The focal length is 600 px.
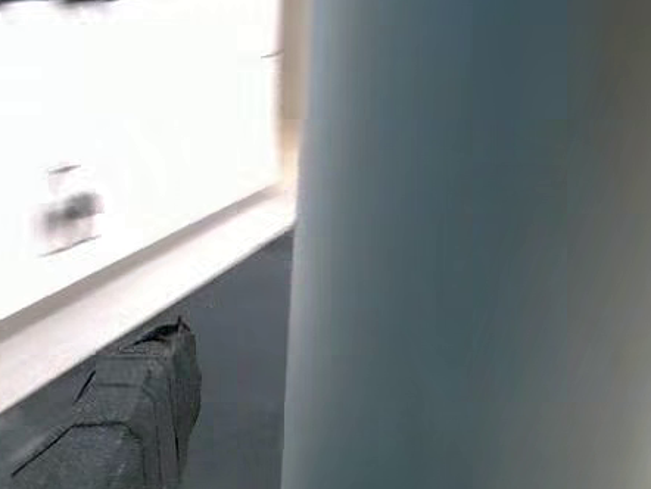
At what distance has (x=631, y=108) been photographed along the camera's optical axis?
0.042 m

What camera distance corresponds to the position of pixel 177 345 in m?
0.090

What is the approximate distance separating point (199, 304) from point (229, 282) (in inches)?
1.72

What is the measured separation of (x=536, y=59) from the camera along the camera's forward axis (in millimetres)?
43

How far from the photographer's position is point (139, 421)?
69 millimetres

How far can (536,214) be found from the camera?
4.5 centimetres

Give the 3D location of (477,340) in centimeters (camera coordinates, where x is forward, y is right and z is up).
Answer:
(5.0, 1.2, -0.8)

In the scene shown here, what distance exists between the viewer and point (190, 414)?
0.096 meters

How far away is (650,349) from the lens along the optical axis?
0.050 m

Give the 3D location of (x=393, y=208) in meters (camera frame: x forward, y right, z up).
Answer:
(0.048, 0.005, 0.003)

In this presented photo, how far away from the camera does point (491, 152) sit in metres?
0.045

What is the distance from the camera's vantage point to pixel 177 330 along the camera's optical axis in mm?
96

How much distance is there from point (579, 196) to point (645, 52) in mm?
10

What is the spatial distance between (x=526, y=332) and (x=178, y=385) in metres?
0.056

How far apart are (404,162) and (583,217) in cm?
1.4

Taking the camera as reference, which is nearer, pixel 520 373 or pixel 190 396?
pixel 520 373

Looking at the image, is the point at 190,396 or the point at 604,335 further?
the point at 190,396

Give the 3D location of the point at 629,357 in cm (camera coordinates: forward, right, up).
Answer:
(5.0, 2.5, -0.9)
